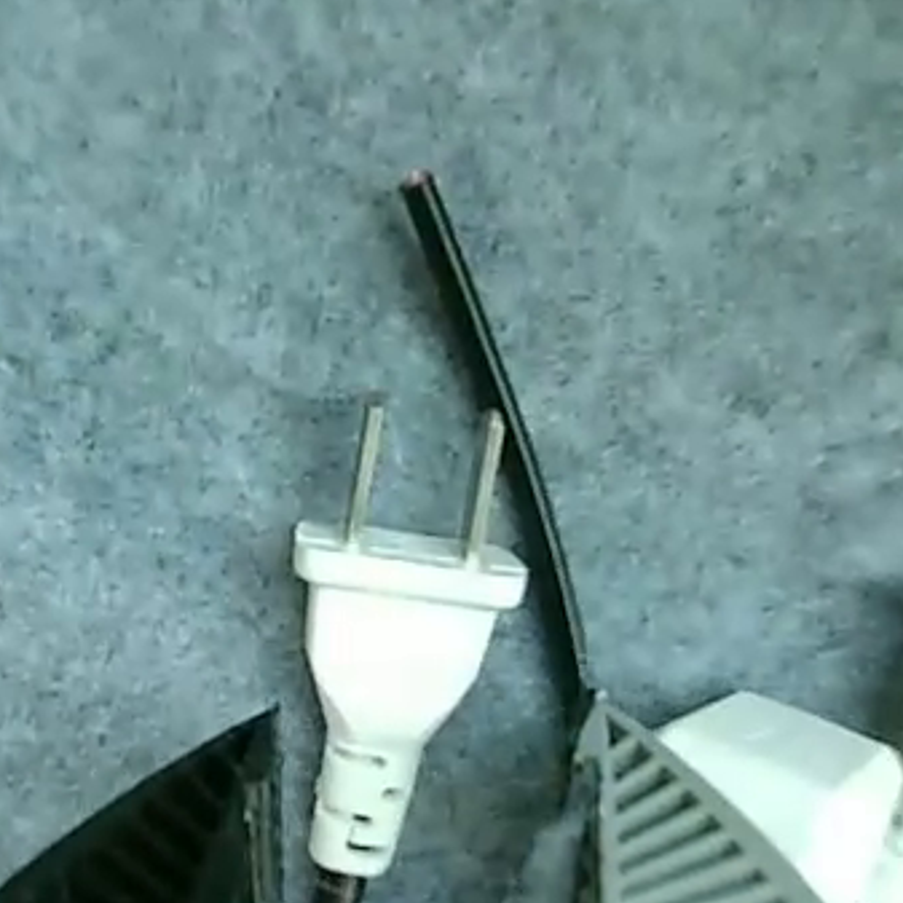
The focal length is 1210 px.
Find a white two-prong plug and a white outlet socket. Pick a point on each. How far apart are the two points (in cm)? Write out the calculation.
White two-prong plug: at (392, 639), depth ≈ 12.1 cm
White outlet socket: at (786, 775), depth ≈ 12.2 cm
Offset across the image ≈ 4.2 cm
Depth offset = 12.2 - 12.1 = 0.1 cm
Straight-line distance = √(offset across the image² + depth offset²) = √(4.2² + 0.1²) = 4.2 cm
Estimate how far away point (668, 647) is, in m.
0.136
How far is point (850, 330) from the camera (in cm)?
12.9
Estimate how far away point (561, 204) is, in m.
0.123
